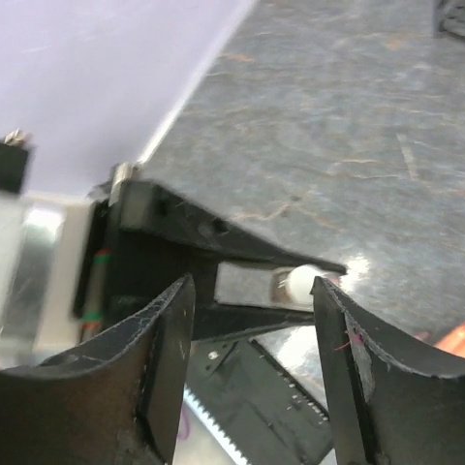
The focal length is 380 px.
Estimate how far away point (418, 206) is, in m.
0.46
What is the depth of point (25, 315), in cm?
10.0
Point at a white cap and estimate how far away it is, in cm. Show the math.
Location: (300, 280)
Opposite edges: (294, 303), (309, 265)
Apparent size = √((309 − 294)² + (303 − 265)²) = 41 px
True size ≈ 2.0 cm
Distance from the camera = focal length × true size / apparent size = 380 × 2.0 / 41 = 18.5 cm
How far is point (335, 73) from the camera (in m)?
0.55
